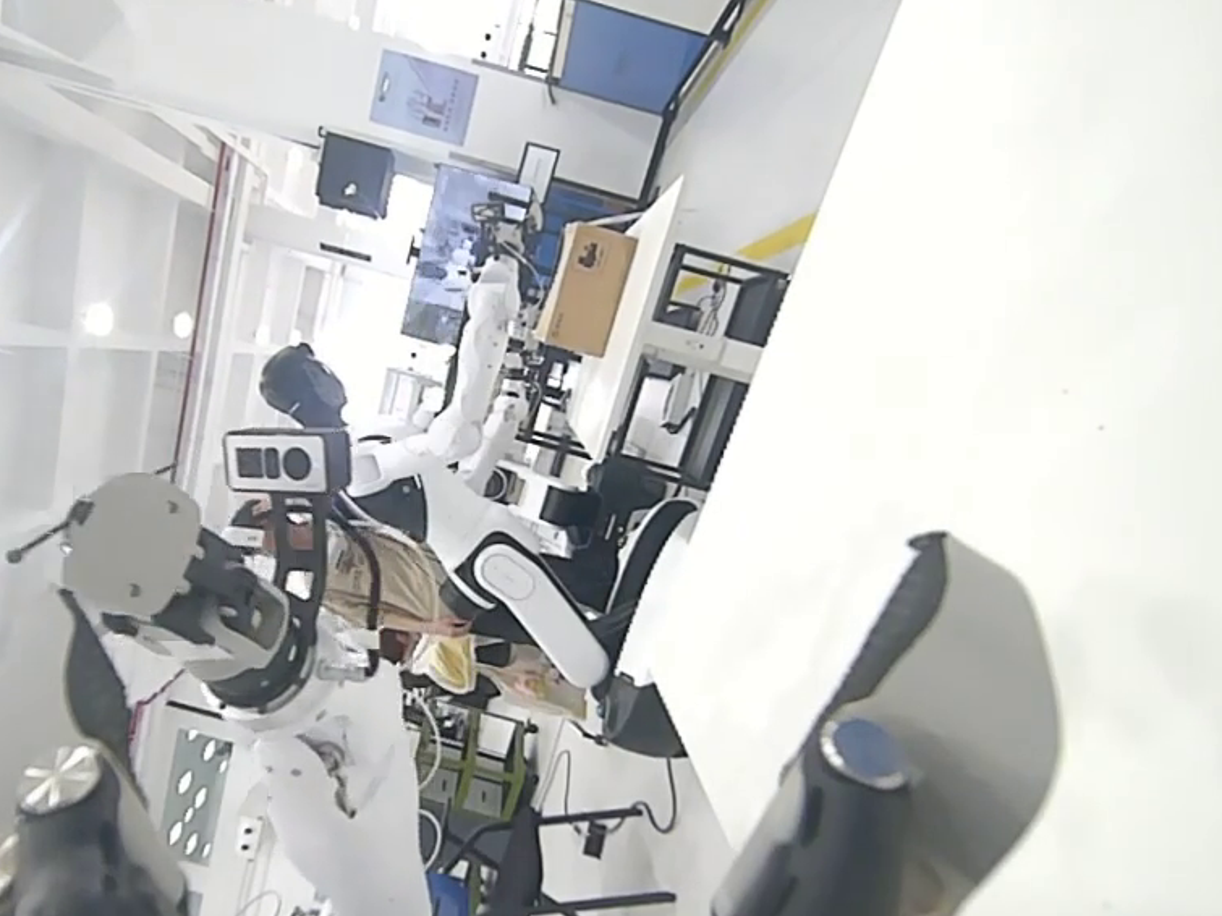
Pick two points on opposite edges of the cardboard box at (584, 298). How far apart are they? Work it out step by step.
True size ~ 30.3 cm
Endpoints: (571, 352), (602, 228)
Size in pixels = sqrt((602 - 571)**2 + (352 - 228)**2) = 128 px
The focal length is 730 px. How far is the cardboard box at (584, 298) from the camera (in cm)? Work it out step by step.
Distance from the camera = focal length * true size / size in pixels = 730 * 30.3 / 128 = 172.8 cm
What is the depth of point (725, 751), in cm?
51.7
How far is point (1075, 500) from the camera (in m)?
0.261
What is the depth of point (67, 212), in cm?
408.6
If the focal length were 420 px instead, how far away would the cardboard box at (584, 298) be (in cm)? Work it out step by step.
Distance from the camera = focal length * true size / size in pixels = 420 * 30.3 / 128 = 99.4 cm
